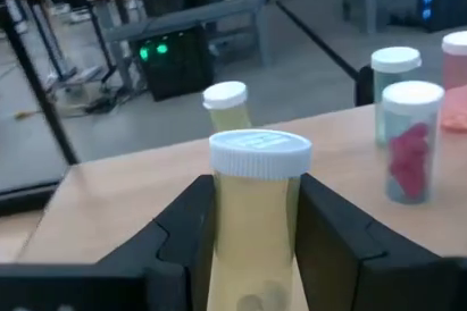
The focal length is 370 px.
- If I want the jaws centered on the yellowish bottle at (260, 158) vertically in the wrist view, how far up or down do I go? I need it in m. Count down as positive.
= -0.017
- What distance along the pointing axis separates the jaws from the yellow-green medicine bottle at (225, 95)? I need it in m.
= 0.122
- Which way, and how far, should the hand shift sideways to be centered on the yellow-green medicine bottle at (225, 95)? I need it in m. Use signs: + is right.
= -0.003
